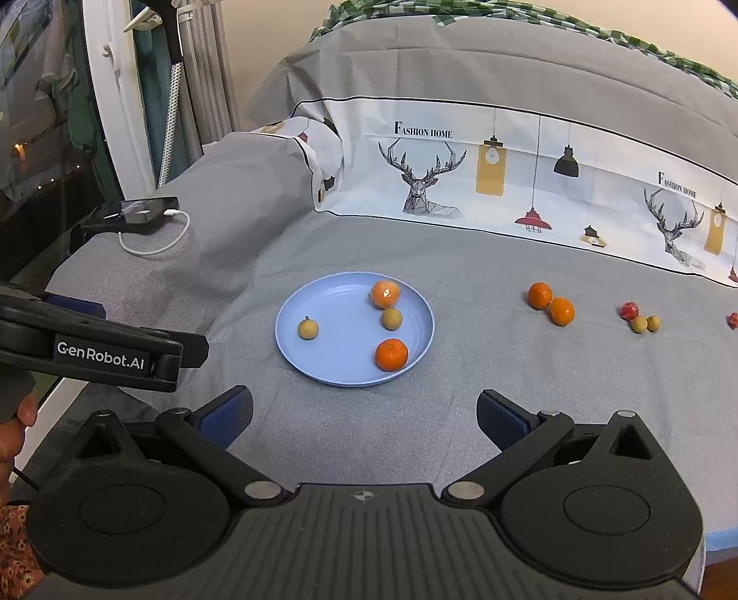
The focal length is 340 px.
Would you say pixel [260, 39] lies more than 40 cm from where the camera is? yes
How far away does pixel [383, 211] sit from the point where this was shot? approximately 69.9 cm
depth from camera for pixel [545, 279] approximately 51.5 cm
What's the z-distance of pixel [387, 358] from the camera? approximately 38.4 cm
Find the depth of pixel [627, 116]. approximately 48.4 cm
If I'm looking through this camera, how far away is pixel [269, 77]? approximately 71.6 cm
